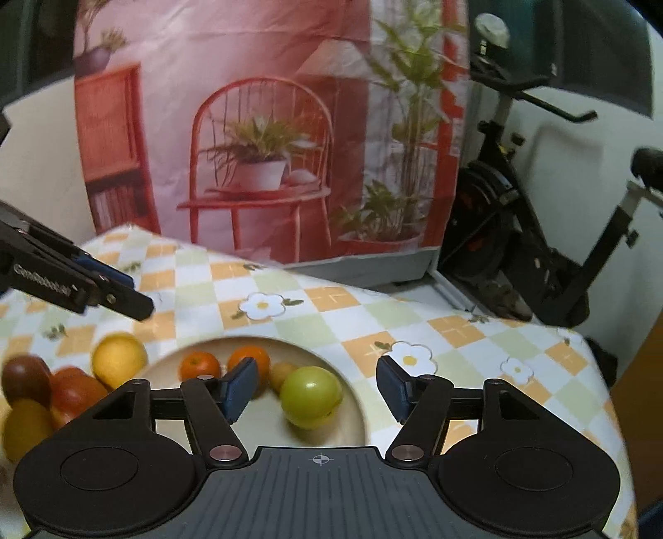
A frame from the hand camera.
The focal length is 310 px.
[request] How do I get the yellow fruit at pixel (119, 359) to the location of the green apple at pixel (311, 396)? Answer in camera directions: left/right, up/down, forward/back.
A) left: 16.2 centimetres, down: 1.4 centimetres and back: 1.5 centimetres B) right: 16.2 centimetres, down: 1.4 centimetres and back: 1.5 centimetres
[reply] B
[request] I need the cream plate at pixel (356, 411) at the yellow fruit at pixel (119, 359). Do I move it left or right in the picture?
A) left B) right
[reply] A
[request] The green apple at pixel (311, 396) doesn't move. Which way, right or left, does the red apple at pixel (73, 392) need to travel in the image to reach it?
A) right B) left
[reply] A
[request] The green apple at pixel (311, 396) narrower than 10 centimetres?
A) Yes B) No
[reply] A
